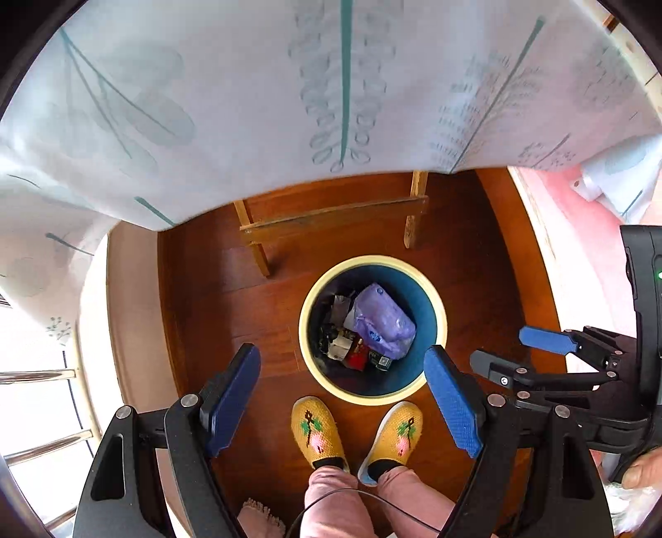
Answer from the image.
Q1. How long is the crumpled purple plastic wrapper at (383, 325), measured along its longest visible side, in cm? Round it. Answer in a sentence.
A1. The longest measurement of the crumpled purple plastic wrapper at (383, 325) is around 15 cm.

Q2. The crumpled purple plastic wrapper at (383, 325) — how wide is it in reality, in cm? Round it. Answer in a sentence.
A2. The true width of the crumpled purple plastic wrapper at (383, 325) is 10 cm.

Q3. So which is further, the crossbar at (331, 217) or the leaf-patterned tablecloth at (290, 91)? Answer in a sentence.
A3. Of the two, the crossbar at (331, 217) and the leaf-patterned tablecloth at (290, 91), the farther is the crossbar.

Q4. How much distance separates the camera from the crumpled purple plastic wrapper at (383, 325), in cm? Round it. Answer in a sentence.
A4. Relative to the camera, the crumpled purple plastic wrapper at (383, 325) sits at a depth of 50 cm.

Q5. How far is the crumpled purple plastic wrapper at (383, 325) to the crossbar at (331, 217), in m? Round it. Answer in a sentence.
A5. The estimated distance from the crossbar at (331, 217) to the crumpled purple plastic wrapper at (383, 325) is 0.25 m.

